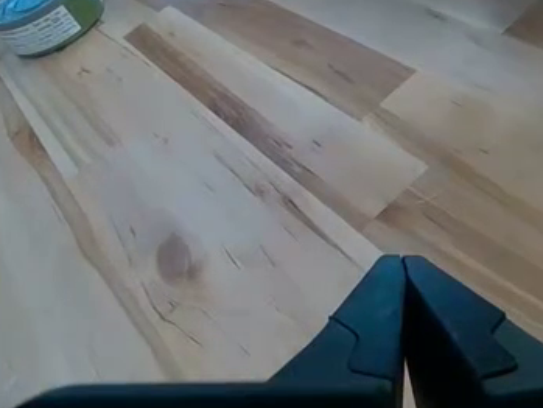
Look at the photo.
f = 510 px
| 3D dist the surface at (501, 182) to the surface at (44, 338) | 21.2 centimetres |
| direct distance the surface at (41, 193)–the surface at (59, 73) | 12.7 centimetres |
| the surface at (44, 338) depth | 24.7 centimetres |
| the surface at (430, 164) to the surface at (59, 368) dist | 18.1 centimetres |
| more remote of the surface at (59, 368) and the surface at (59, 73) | The surface at (59, 73) |
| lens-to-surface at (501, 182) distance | 19.6 centimetres |
